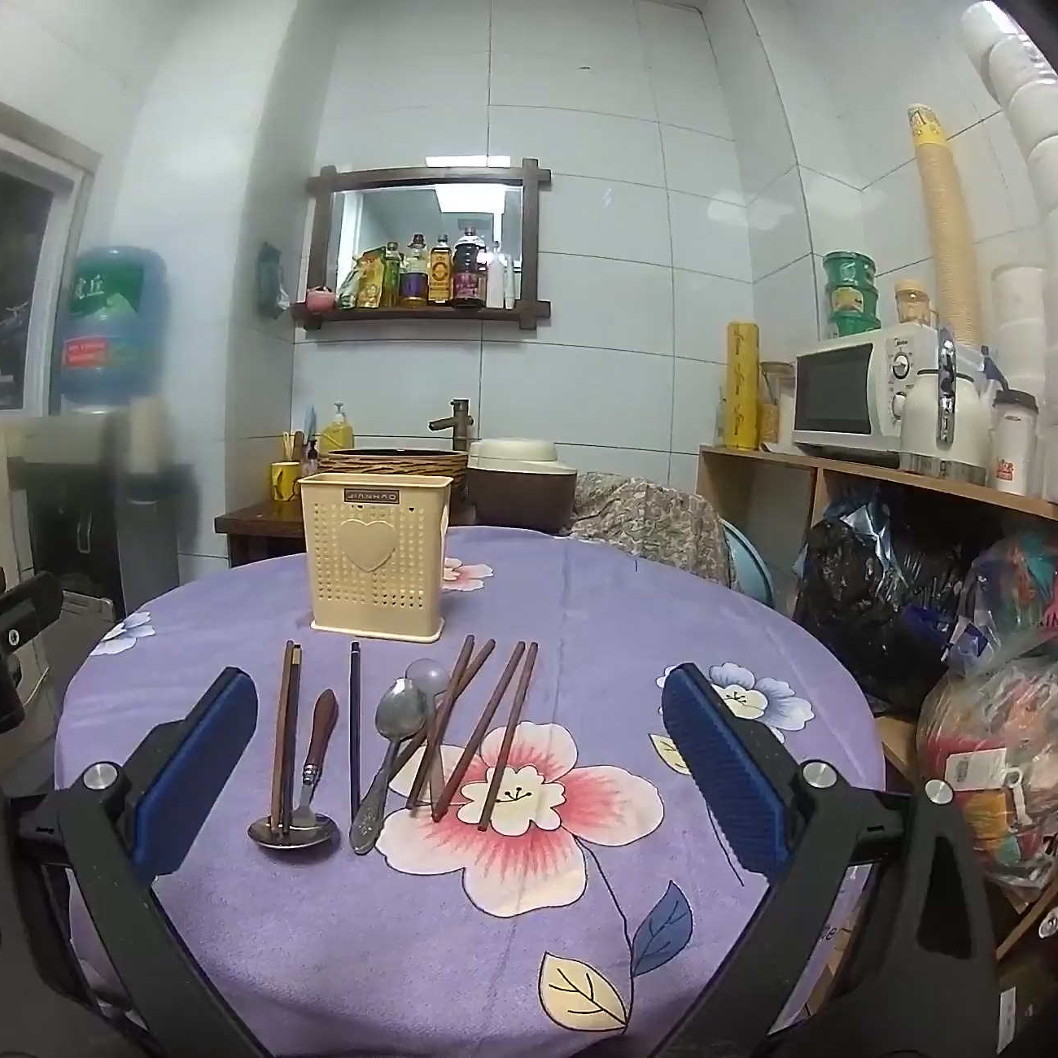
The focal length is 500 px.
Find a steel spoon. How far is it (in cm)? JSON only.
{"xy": [401, 710], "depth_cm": 32.8}
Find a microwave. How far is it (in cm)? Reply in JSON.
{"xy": [854, 380], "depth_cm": 74.6}
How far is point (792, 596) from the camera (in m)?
1.10
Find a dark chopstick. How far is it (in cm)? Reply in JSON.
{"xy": [523, 684], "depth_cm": 39.5}
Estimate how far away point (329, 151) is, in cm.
131.2
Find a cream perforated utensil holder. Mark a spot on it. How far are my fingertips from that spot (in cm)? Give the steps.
Where the fingertips would meet: pixel (462, 663), depth ≈ 12.9 cm
Cream perforated utensil holder: pixel (374, 531), depth ≈ 45.6 cm
Ahead = object depth - fingertip depth = 45.6 - 12.9 = 32.7 cm
Right of the fingertips ≈ -7.8 cm
Down from the fingertips ≈ -3.2 cm
Straight-line distance = √(ahead² + right² + down²) = √(32.7² + (-7.8)² + (-3.2)²) = 33.8 cm
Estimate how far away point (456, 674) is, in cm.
39.7
